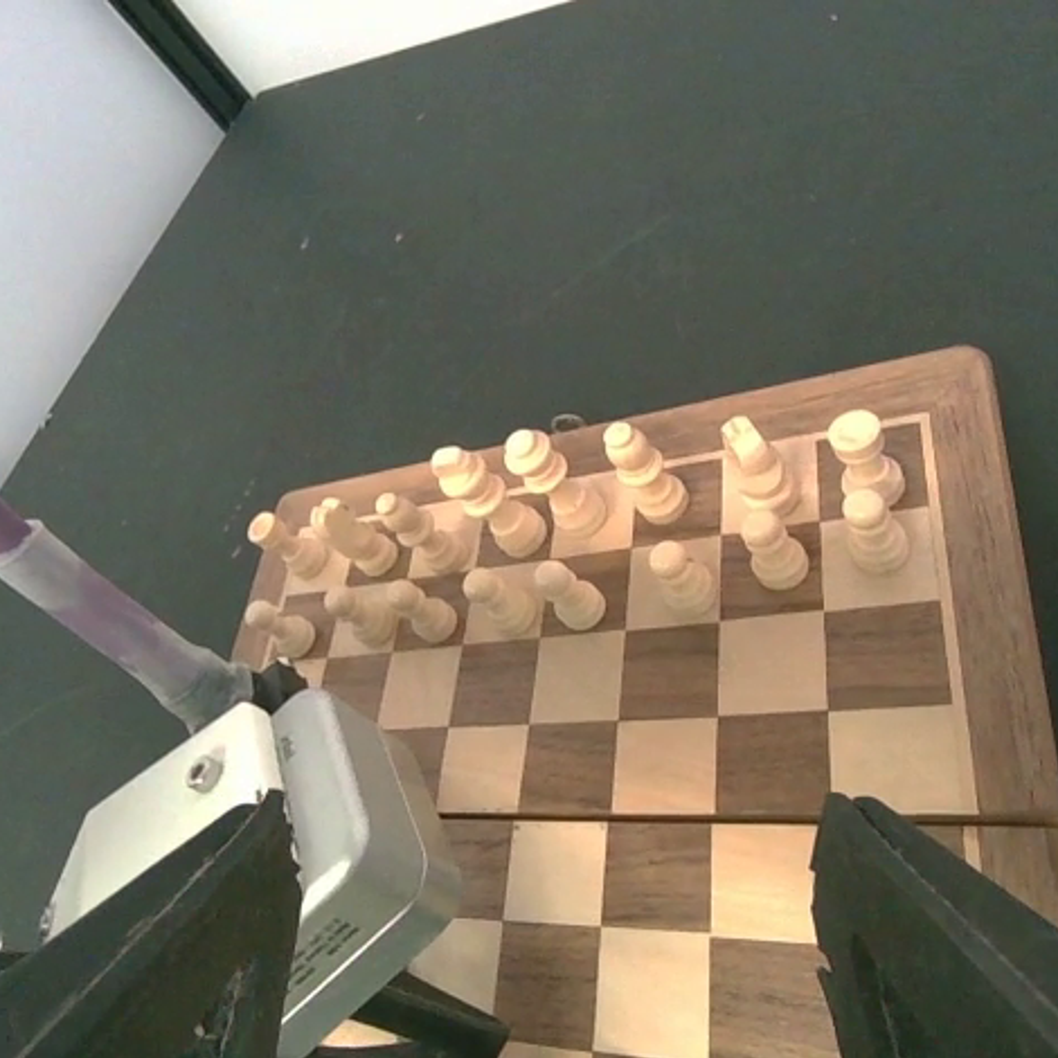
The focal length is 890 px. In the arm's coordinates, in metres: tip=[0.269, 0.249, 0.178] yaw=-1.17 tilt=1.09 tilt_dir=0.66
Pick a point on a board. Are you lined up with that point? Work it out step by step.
Board: pixel (656, 752)
Where the gripper would land, going straight down: (853, 1003)
Offset right in the image ≈ -0.038 m
Offset up in the image ≈ 0.064 m
Image right, in the arm's axes = (cos(yaw), sin(yaw)) = (cos(-1.17), sin(-1.17)) = (0.390, -0.921)
Image up, in the arm's axes = (-sin(yaw), cos(yaw)) = (0.921, 0.390)
Move = offset right · image right + offset up · image up = -0.038 · (0.390, -0.921) + 0.064 · (0.921, 0.390) = (0.044, 0.060) m
Target = tip + move = (0.269, 0.249) + (0.044, 0.060) = (0.313, 0.309) m
Distance to move = √(0.044² + 0.060²) = 0.074 m
Lined up (within 0.02 m)? 0.074 ≥ 0.02, so no
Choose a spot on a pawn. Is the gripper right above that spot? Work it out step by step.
Pawn: pixel (575, 597)
Where the gripper would land, going straight down: (853, 1003)
Offset right in the image ≈ -0.056 m
Offset up in the image ≈ 0.113 m
Image right, in the arm's axes = (cos(yaw), sin(yaw)) = (cos(-1.17), sin(-1.17)) = (0.390, -0.921)
Image up, in the arm's axes = (-sin(yaw), cos(yaw)) = (0.921, 0.390)
Move = offset right · image right + offset up · image up = -0.056 · (0.390, -0.921) + 0.113 · (0.921, 0.390) = (0.082, 0.096) m
Target = tip + move = (0.269, 0.249) + (0.082, 0.096) = (0.351, 0.345) m
Distance to move = √(0.082² + 0.096²) = 0.126 m
Lined up (within 0.02 m)? 0.126 ≥ 0.02, so no
